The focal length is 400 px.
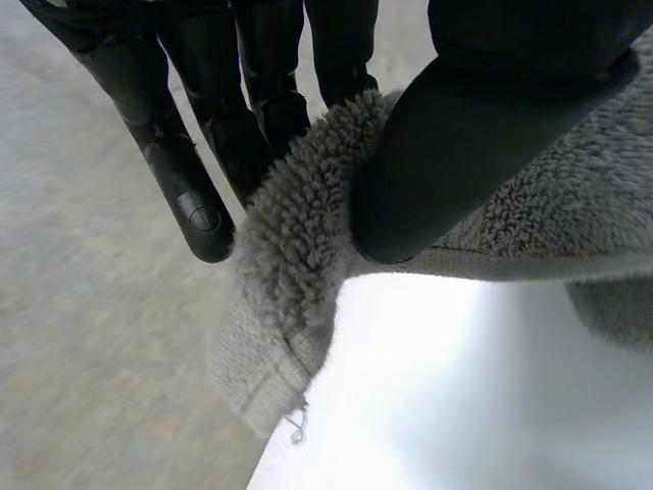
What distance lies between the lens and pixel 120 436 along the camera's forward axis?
0.52 metres

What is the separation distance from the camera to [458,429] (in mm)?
326

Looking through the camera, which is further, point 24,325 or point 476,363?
point 24,325

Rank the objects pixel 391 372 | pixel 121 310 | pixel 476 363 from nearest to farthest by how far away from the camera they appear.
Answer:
1. pixel 476 363
2. pixel 391 372
3. pixel 121 310

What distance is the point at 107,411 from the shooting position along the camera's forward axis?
0.52 metres

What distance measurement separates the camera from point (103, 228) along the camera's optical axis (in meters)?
0.54

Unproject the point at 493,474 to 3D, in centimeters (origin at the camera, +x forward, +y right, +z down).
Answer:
(28.2, 11.8, 16.0)

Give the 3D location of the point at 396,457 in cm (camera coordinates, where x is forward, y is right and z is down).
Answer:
(36.7, 6.3, 19.3)

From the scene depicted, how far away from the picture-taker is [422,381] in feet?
1.28

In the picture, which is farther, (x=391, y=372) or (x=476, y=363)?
(x=391, y=372)

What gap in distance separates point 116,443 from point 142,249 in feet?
0.84

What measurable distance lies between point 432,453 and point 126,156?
1.721ft

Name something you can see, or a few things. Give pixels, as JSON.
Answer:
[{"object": "towel", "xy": [297, 236]}]

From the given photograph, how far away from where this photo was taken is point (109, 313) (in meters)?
0.53

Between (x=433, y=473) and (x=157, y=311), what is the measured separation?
408 millimetres

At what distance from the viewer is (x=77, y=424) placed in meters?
0.50

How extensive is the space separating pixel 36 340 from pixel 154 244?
182mm

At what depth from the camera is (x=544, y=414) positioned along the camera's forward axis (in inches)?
10.74
